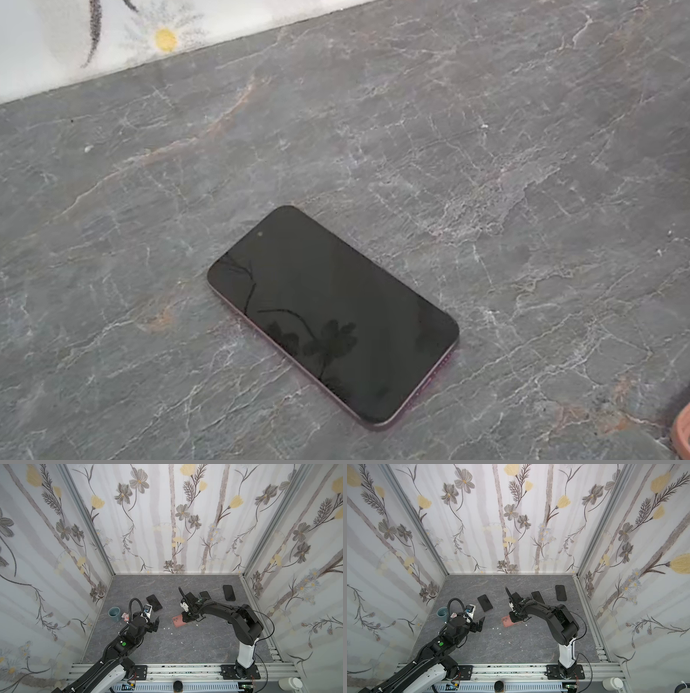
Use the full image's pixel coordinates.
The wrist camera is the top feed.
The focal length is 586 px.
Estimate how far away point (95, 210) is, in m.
0.41
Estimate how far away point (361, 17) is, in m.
0.52
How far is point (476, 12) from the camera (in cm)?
50.7
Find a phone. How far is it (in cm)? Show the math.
Location: (330, 317)
Edge pixels: (291, 358), (374, 262)
Size in the image = √((374 - 291)² + (358 - 262)²) = 127 px
True size ≈ 6.9 cm
Depth = focal length × true size / size in the image = 586 × 6.9 / 127 = 31.8 cm
